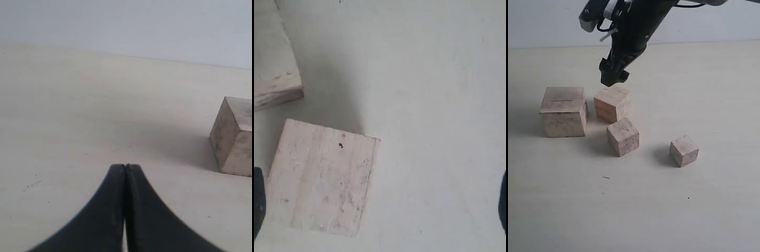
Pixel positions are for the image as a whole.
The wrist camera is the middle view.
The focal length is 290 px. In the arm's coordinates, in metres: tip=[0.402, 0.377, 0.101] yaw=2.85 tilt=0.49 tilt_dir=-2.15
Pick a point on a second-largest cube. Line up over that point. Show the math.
Second-largest cube: at (323, 184)
Going straight down, the gripper lands at: (366, 173)
Offset right in the image ≈ -0.023 m
Offset up in the image ≈ -0.006 m
Image right, in the arm's axes = (cos(yaw), sin(yaw)) = (cos(2.85), sin(2.85)) = (-0.958, 0.287)
Image up, in the arm's axes = (-sin(yaw), cos(yaw)) = (-0.287, -0.958)
Move = offset right × image right + offset up × image up = -0.023 × (-0.958, 0.287) + (-0.006) × (-0.287, -0.958) = (0.024, -0.001) m
New position = tip + move = (0.402, 0.377) + (0.024, -0.001) = (0.426, 0.376) m
Length of the move = √(0.024² + (-0.001)²) = 0.024 m
Lined up to begin with (within 0.02 m)? 0.024 ≥ 0.02, so no
